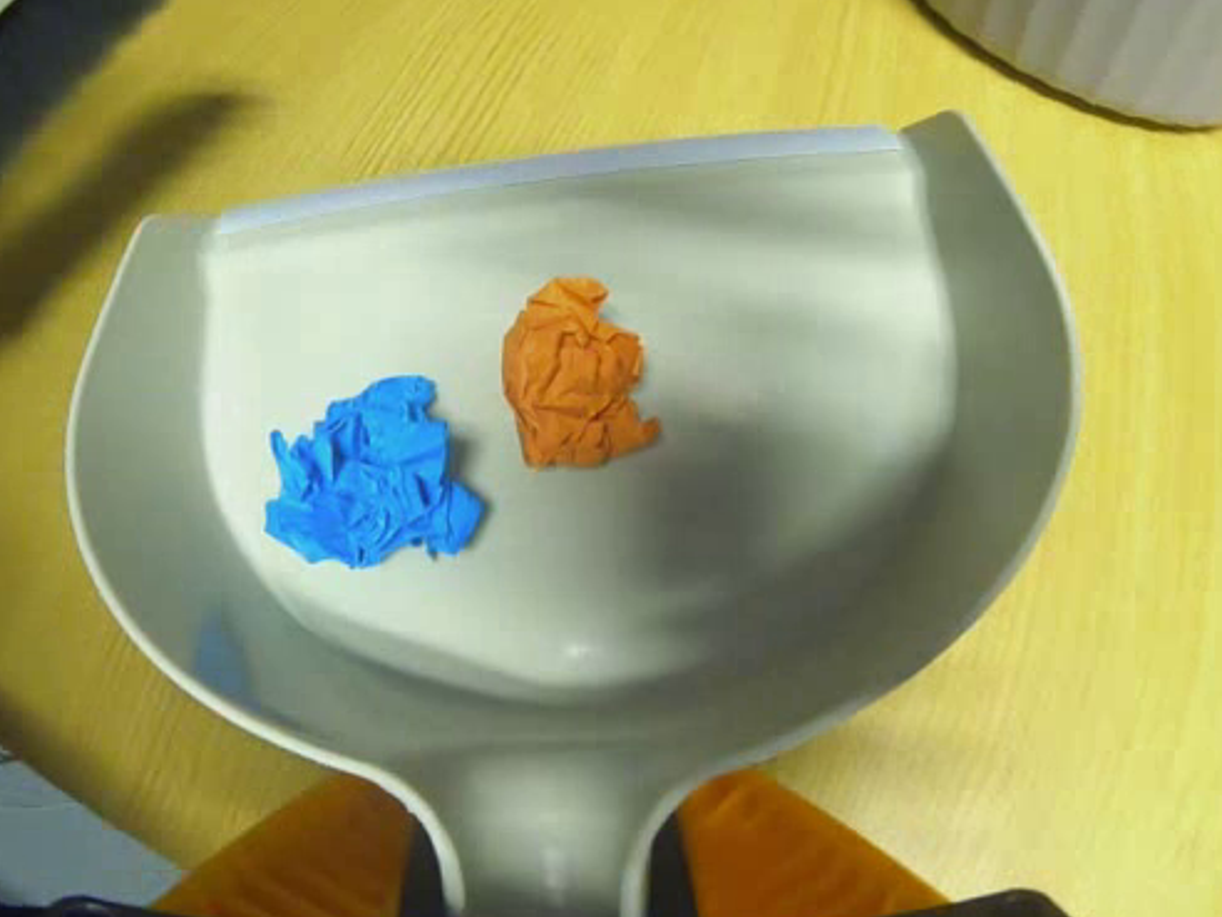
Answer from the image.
1.8 cm wide hole, the orange paper wad at <574, 374> pass or not
Reply YES or NO. NO
How far is the blue paper wad at <373, 473> from where the picture was taken in cm? 16.3 cm
distance from the blue paper wad at <373, 473> to the orange paper wad at <574, 374> in cm? 4.8 cm
